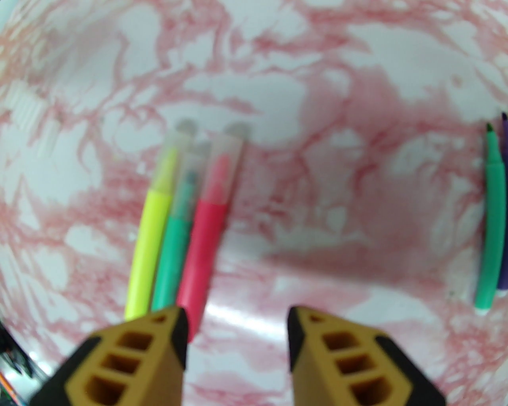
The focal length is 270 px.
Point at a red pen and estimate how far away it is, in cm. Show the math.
Position in the image: (226, 147)
Edges: (191, 234), (220, 241)
Size in pixels = √((220 − 191)² + (241 − 234)²) = 30 px
Actual size ≈ 1.6 cm
Distance = focal length × actual size / size in pixels = 270 × 1.6 / 30 = 14.4 cm
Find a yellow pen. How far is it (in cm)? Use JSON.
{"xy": [157, 202], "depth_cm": 14.4}
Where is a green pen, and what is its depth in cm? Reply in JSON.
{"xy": [177, 236], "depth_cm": 14.1}
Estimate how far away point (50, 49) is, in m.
0.20
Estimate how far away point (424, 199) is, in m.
0.12
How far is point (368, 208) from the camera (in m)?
0.13
